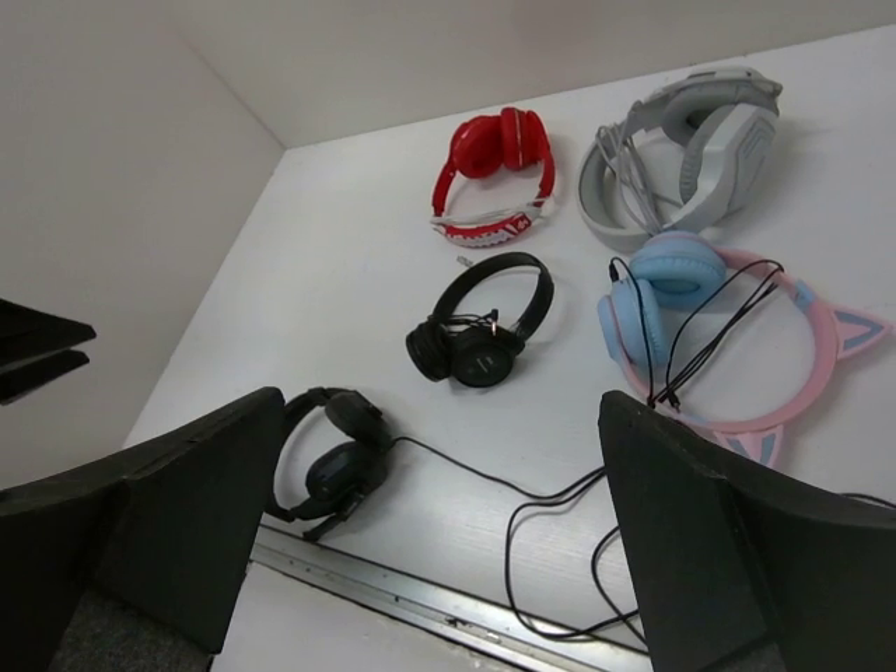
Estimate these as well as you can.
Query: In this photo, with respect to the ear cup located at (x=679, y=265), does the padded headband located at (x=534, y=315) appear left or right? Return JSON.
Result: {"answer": "left"}
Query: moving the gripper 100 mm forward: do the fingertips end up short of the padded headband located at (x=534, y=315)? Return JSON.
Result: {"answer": true}
